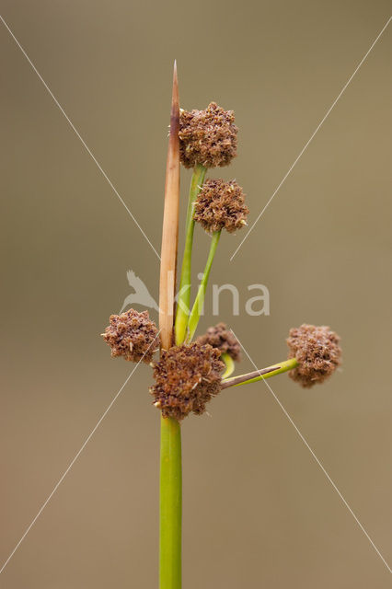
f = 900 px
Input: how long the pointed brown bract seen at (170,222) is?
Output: 4 cm end to end.
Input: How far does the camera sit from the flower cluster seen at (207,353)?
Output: I'd say 13 cm.
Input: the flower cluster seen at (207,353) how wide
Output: 3 cm wide.
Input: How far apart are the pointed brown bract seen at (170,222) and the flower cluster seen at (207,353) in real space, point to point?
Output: The distance is about 2 cm.
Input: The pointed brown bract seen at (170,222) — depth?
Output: The pointed brown bract seen at (170,222) sits about 13 cm away.
